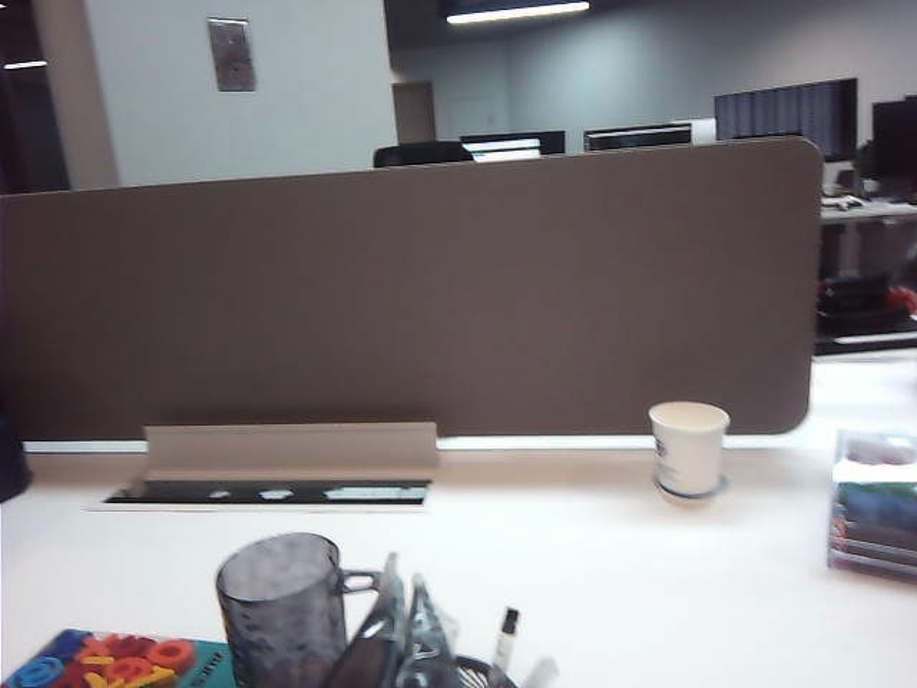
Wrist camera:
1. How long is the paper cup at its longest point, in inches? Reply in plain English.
It's 3.7 inches long.
